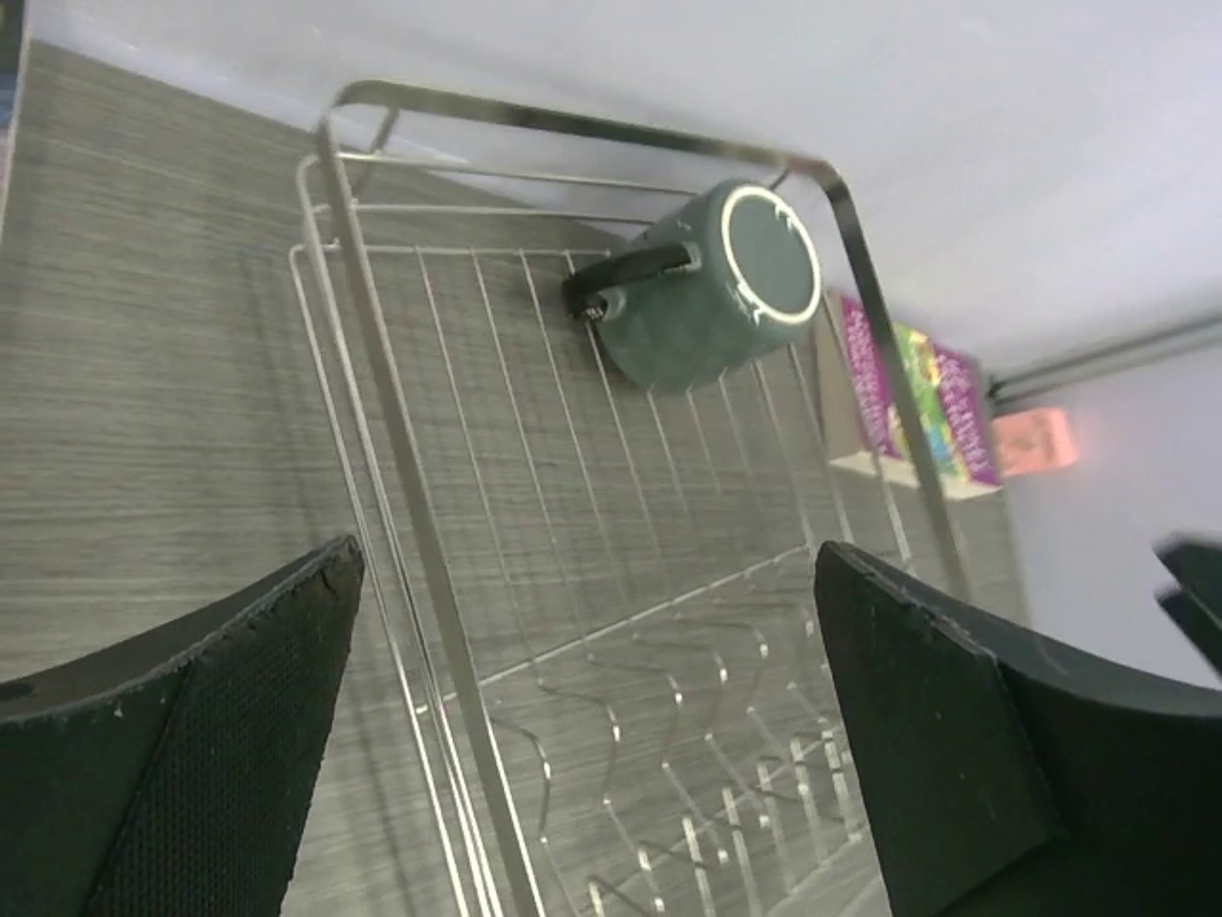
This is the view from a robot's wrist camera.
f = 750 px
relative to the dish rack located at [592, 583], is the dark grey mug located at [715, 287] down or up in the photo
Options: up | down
up
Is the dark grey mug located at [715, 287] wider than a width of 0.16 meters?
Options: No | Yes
No
